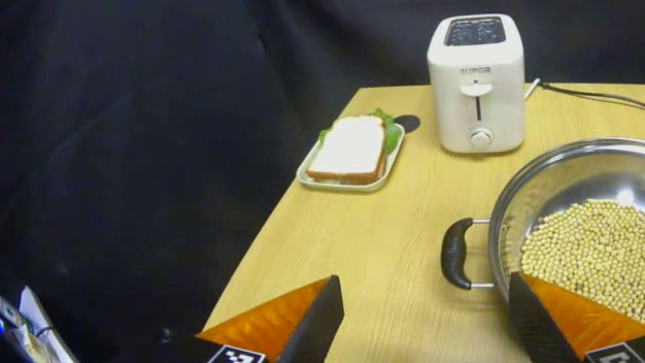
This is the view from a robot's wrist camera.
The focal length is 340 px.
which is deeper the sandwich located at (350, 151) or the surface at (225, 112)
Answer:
The surface at (225, 112)
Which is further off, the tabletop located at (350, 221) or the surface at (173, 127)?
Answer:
The surface at (173, 127)
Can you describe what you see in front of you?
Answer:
I see a light wooden table with a sandwich on a small white dish, a white toaster, and a metal pan holding many small, round, pale yellow beans. Dark material fills the background, and the orange and black fingers of my gripper show at the bottom.
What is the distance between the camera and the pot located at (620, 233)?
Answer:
About 0.227 meters
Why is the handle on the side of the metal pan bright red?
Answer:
The pan's visible handle is black, not red.
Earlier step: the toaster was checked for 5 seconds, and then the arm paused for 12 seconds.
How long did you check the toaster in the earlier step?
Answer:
5 seconds
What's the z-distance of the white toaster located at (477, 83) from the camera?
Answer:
About 0.334 meters
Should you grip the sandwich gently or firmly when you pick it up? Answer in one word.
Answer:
Gently
